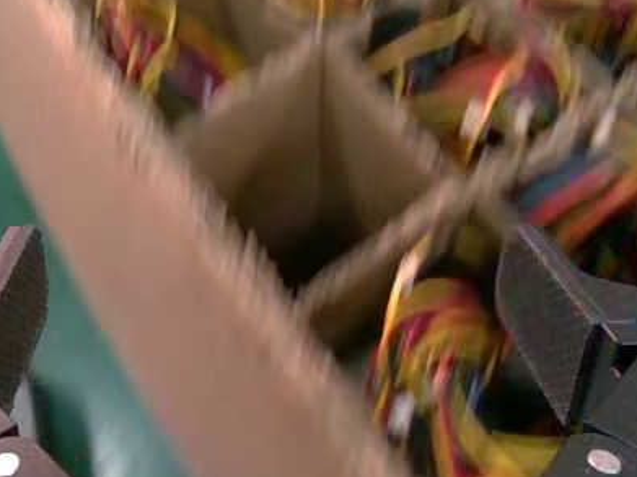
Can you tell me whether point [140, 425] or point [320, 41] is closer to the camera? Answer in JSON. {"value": "point [320, 41]"}
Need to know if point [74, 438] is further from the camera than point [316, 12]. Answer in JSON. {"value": true}
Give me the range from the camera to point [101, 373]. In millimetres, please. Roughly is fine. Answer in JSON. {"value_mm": 1023}
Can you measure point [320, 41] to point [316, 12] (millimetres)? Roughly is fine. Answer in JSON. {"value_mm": 21}
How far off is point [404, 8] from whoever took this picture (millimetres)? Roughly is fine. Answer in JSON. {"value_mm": 330}
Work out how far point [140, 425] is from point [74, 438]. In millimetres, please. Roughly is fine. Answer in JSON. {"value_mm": 97}
